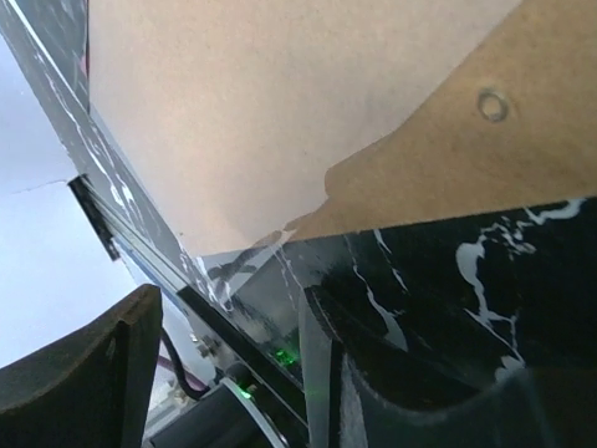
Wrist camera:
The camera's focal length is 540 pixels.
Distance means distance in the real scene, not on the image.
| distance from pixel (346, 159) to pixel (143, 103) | 10.5cm |
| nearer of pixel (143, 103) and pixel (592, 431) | Pixel (592, 431) |
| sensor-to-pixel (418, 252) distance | 9.9cm |
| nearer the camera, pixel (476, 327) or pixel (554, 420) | Pixel (554, 420) |
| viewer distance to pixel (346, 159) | 9.6cm |
